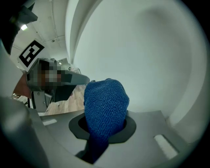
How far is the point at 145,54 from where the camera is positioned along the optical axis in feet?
0.690

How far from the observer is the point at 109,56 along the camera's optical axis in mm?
422

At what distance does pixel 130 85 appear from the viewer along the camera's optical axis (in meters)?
0.385

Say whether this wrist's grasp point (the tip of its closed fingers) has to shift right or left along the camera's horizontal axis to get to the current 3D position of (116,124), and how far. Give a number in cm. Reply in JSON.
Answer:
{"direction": "right", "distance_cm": 2.1}

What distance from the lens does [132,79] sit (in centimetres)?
34.5

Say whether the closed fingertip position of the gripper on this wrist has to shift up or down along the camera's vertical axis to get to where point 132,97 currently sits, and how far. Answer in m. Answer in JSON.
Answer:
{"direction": "down", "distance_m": 0.078}

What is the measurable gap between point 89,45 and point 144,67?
71.6 cm

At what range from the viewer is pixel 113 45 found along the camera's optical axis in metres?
0.340

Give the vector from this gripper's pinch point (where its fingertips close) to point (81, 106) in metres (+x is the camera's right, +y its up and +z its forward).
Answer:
(-0.495, -0.429, 0.836)

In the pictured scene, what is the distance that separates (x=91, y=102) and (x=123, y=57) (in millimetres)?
372

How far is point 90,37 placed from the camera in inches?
19.36

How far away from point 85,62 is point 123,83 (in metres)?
0.945

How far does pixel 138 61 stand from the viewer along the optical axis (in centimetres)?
26.1

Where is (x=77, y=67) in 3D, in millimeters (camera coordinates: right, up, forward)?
(-1372, 794, 2159)

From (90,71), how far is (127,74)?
0.768 m

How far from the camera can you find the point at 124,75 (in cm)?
39.1

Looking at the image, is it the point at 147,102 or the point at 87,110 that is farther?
the point at 147,102

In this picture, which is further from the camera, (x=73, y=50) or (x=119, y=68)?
(x=73, y=50)

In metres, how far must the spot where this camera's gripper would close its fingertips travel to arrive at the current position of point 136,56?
0.331

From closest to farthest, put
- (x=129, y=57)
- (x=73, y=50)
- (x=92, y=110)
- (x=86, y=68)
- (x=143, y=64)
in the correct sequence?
(x=92, y=110) < (x=143, y=64) < (x=129, y=57) < (x=86, y=68) < (x=73, y=50)

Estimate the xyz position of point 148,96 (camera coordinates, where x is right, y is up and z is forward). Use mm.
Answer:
(313, -97, 284)

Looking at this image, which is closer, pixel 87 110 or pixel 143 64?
pixel 87 110

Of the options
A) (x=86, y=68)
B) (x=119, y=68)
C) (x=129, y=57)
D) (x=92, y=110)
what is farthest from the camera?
(x=86, y=68)

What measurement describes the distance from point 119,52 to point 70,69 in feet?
9.717

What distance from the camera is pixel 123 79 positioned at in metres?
0.418

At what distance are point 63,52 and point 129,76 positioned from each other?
4.908m

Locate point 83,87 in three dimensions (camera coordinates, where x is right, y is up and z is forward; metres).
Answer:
(-0.810, -0.161, 1.761)
